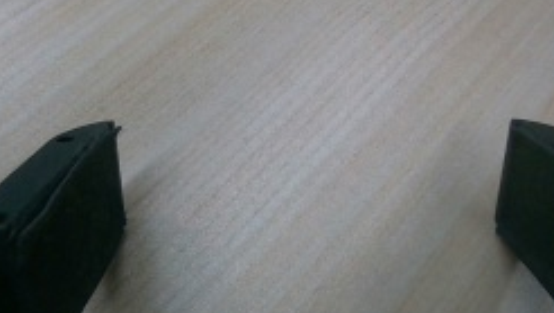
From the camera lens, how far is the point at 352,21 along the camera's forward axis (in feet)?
0.42

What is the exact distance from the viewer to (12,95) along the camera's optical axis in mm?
116

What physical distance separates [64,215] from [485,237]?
0.270 ft

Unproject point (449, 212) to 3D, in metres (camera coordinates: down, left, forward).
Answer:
(0.012, -0.037, 0.106)

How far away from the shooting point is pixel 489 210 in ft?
0.35

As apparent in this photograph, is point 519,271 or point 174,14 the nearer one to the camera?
point 519,271

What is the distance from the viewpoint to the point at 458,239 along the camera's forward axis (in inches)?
4.10

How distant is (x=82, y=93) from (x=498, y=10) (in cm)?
11.2

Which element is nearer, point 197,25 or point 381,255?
point 381,255

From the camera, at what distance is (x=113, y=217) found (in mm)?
89

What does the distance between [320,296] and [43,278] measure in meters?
0.05

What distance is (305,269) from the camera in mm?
101

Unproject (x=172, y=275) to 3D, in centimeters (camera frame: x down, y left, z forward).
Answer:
(2.4, 2.1, 9.9)

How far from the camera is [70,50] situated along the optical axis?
122mm

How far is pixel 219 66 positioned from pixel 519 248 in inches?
3.04

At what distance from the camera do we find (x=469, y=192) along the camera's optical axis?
108mm

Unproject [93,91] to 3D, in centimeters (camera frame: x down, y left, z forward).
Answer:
(-1.6, 4.5, 11.7)

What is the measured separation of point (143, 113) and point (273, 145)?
32 millimetres

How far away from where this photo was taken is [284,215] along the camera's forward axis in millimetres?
105
